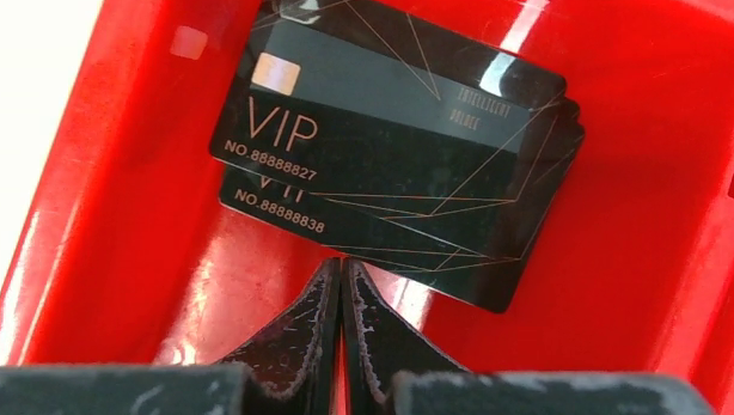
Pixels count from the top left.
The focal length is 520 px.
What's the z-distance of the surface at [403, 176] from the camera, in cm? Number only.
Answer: 14.3
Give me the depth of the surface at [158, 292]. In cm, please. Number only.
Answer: 14.3
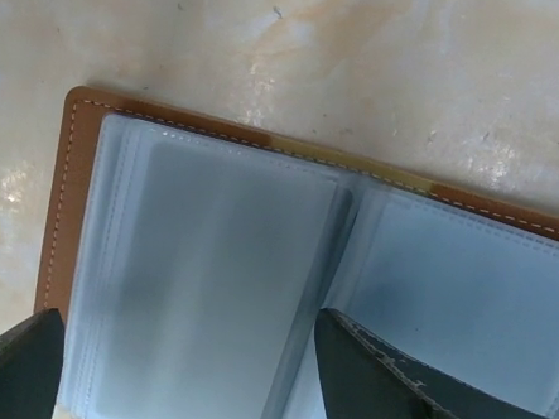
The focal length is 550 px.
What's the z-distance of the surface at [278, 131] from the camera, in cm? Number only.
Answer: 15.1
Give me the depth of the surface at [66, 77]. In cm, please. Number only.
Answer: 15.1
